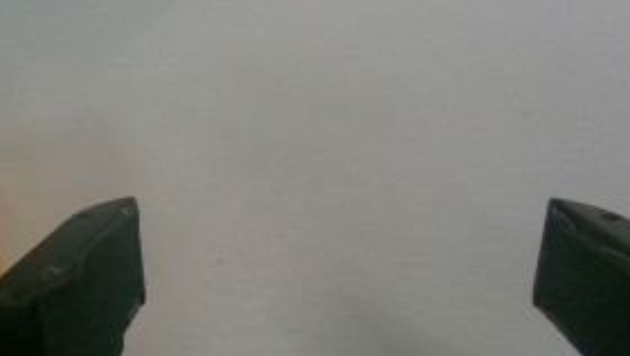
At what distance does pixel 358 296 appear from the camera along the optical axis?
0.144 meters

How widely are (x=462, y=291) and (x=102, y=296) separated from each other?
4.10 inches

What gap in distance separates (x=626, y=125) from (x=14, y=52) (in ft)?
0.782

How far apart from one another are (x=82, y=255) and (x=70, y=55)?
0.494 feet

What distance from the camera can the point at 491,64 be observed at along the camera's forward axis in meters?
0.196

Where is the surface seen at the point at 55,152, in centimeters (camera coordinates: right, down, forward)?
(-9.2, -0.9, 17.0)

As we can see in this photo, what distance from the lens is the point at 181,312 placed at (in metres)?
0.140

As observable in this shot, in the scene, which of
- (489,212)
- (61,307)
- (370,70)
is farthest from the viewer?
(370,70)

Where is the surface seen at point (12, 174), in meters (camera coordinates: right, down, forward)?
(-0.105, -0.001, 0.164)

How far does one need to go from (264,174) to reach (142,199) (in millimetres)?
41

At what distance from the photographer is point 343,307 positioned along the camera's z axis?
14.2cm

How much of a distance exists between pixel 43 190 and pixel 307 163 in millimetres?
90

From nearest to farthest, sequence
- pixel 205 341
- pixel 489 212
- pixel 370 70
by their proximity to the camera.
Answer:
pixel 205 341 < pixel 489 212 < pixel 370 70

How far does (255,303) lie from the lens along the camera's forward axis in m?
0.142

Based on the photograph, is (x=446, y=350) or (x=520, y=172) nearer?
(x=446, y=350)

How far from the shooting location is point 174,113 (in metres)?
0.180

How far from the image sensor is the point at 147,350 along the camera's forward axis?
0.134 metres

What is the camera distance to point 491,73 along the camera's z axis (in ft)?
0.635

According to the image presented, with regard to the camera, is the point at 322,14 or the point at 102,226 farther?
the point at 322,14

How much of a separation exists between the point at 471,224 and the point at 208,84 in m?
0.108

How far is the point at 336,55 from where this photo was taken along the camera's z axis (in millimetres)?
197

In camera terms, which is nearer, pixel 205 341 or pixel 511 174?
pixel 205 341

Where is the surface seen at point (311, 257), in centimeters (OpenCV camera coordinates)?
(-0.1, 2.5, 15.0)
